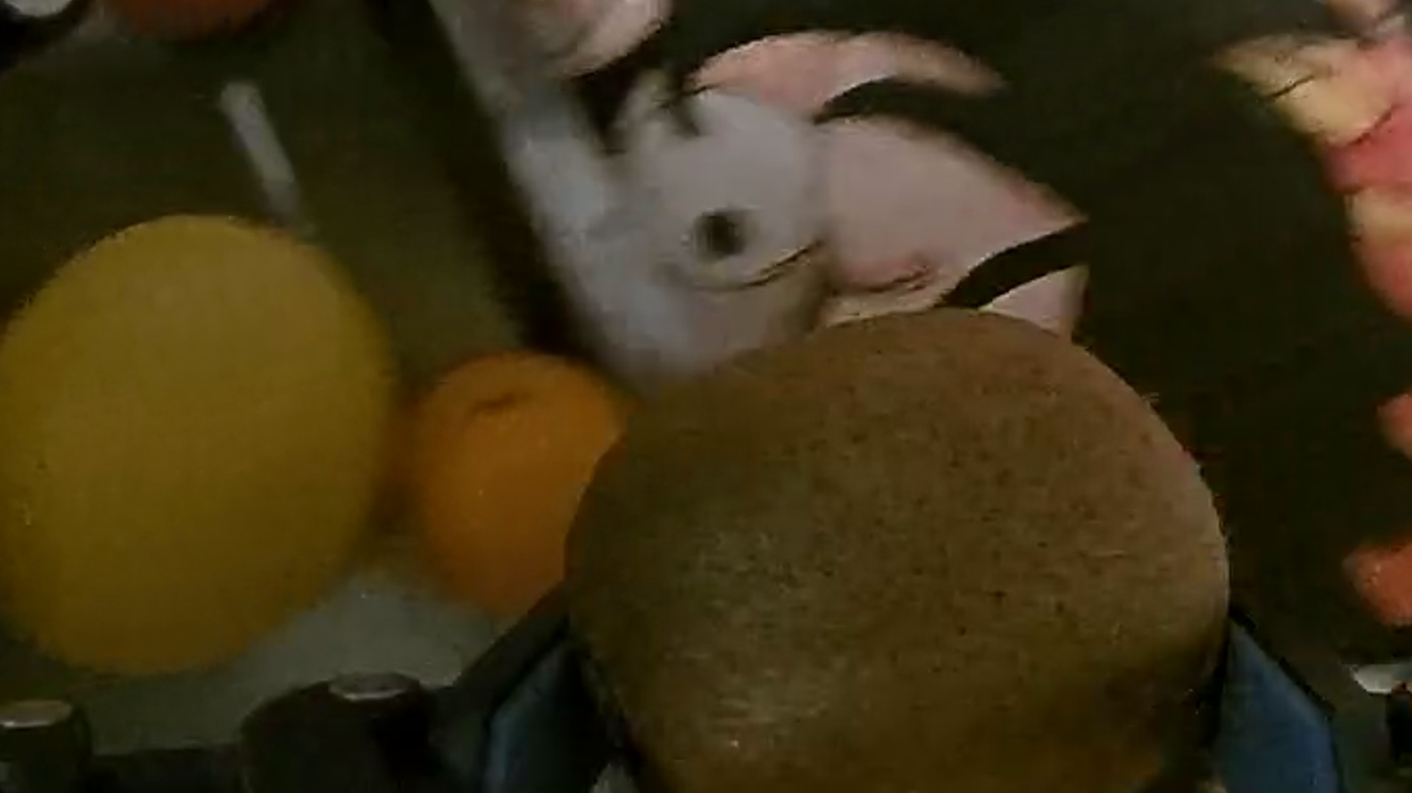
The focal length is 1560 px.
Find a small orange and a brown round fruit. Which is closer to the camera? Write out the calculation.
Small orange: at (505, 447), depth: about 18.8 cm
Brown round fruit: at (898, 586), depth: about 11.6 cm
Compare the depths: 11.6 < 18.8
Closer: brown round fruit
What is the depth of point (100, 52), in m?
0.208
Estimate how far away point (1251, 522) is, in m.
0.229
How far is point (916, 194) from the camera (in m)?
0.225
